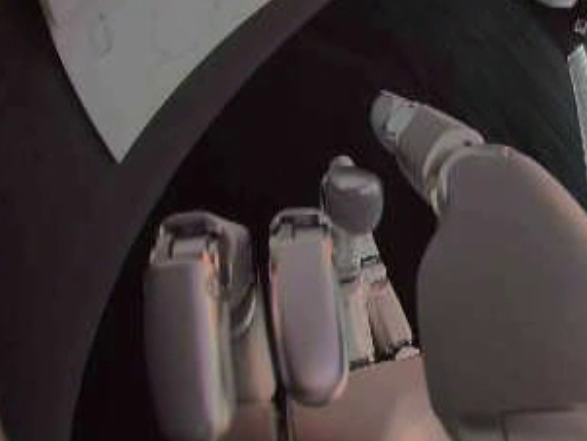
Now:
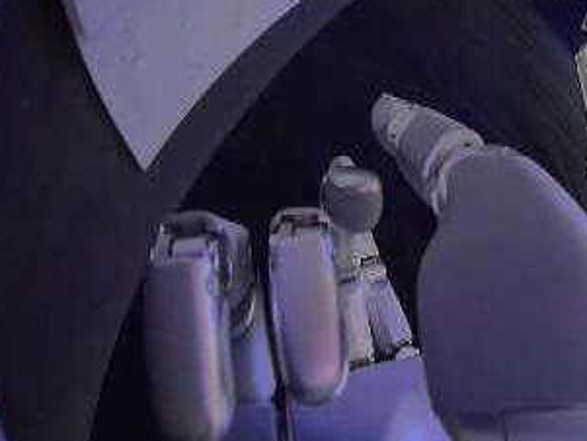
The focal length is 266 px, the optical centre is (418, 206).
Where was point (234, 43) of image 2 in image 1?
[212, 33]
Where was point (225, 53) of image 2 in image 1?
[202, 43]
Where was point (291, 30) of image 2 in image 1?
[274, 21]
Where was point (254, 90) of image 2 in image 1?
[235, 83]
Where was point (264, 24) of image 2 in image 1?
[244, 14]
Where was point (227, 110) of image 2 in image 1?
[206, 102]
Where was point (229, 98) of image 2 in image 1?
[208, 90]
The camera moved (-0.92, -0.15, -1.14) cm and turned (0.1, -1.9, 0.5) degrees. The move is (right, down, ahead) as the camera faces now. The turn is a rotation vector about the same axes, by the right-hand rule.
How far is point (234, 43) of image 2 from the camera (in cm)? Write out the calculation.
Match in image 1: (212, 33)
Lens distortion: too large to triangulate
Depth ≈ 19.0 cm
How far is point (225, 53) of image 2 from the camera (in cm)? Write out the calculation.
Match in image 1: (202, 43)
Lens distortion: too large to triangulate
Depth ≈ 18.4 cm
